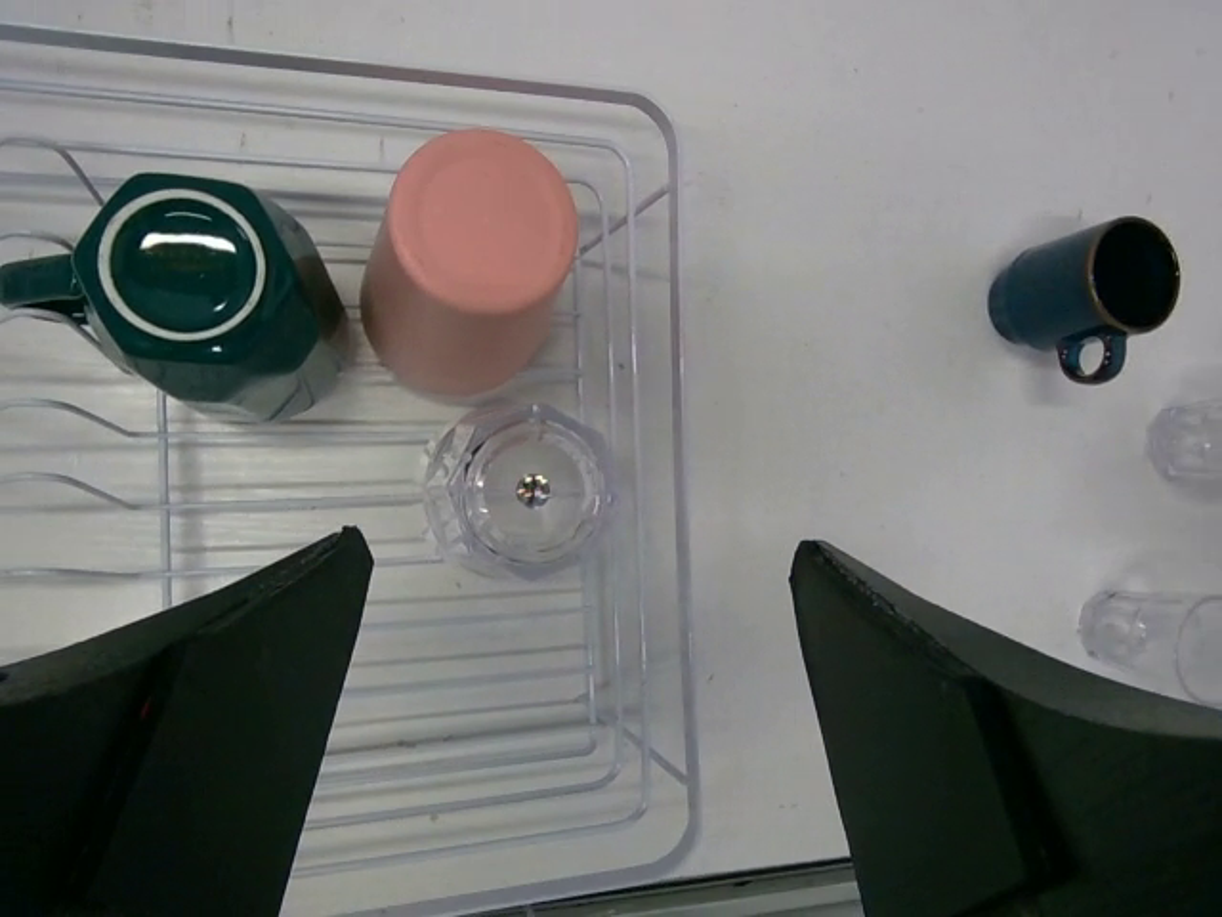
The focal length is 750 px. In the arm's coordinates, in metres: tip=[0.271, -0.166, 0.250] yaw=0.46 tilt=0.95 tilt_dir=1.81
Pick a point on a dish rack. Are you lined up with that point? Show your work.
Dish rack: pixel (510, 763)
Spot straight below the gripper: (489, 523)
Error right in the picture ~ 0.026 m
Error up in the picture ~ -0.129 m
Picture right, in the arm's axes = (cos(yaw), sin(yaw)) = (cos(0.46), sin(0.46)) = (0.896, 0.444)
Picture up, in the arm's axes = (-sin(yaw), cos(yaw)) = (-0.444, 0.896)
Move = error right * picture right + error up * picture up = 0.026 * (0.896, 0.444) + (-0.129) * (-0.444, 0.896) = (0.081, -0.104) m
Target = tip + move = (0.271, -0.166) + (0.081, -0.104) = (0.352, -0.270) m
Length of the move = sqrt(0.081**2 + (-0.104)**2) = 0.132 m
Lined up (within 0.02 m)? 0.132 >= 0.02, so no
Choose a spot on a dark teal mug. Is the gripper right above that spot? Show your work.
Dark teal mug: pixel (201, 287)
Spot straight below the gripper: (489, 523)
Error right in the picture ~ -0.094 m
Error up in the picture ~ 0.074 m
Picture right, in the arm's axes = (cos(yaw), sin(yaw)) = (cos(0.46), sin(0.46)) = (0.896, 0.444)
Picture up, in the arm's axes = (-sin(yaw), cos(yaw)) = (-0.444, 0.896)
Move = error right * picture right + error up * picture up = -0.094 * (0.896, 0.444) + 0.074 * (-0.444, 0.896) = (-0.117, 0.025) m
Target = tip + move = (0.271, -0.166) + (-0.117, 0.025) = (0.154, -0.141) m
Length of the move = sqrt((-0.117)**2 + 0.025**2) = 0.120 m
Lined up (within 0.02 m)? 0.120 >= 0.02, so no
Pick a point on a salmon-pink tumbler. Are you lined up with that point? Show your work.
Salmon-pink tumbler: pixel (468, 266)
Spot straight below the gripper: (489, 523)
Error right in the picture ~ -0.014 m
Error up in the picture ~ 0.083 m
Picture right, in the arm's axes = (cos(yaw), sin(yaw)) = (cos(0.46), sin(0.46)) = (0.896, 0.444)
Picture up, in the arm's axes = (-sin(yaw), cos(yaw)) = (-0.444, 0.896)
Move = error right * picture right + error up * picture up = -0.014 * (0.896, 0.444) + 0.083 * (-0.444, 0.896) = (-0.049, 0.068) m
Target = tip + move = (0.271, -0.166) + (-0.049, 0.068) = (0.222, -0.098) m
Length of the move = sqrt((-0.049)**2 + 0.068**2) = 0.084 m
Lined up (within 0.02 m)? 0.084 >= 0.02, so no
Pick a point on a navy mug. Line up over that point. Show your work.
Navy mug: pixel (1100, 291)
Spot straight below the gripper: (489, 523)
Error right in the picture ~ 0.360 m
Error up in the picture ~ 0.131 m
Picture right, in the arm's axes = (cos(yaw), sin(yaw)) = (cos(0.46), sin(0.46)) = (0.896, 0.444)
Picture up, in the arm's axes = (-sin(yaw), cos(yaw)) = (-0.444, 0.896)
Move = error right * picture right + error up * picture up = 0.360 * (0.896, 0.444) + 0.131 * (-0.444, 0.896) = (0.264, 0.277) m
Target = tip + move = (0.271, -0.166) + (0.264, 0.277) = (0.535, 0.111) m
Length of the move = sqrt(0.264**2 + 0.277**2) = 0.383 m
Lined up already (within 0.02 m)? 0.383 >= 0.02, so no
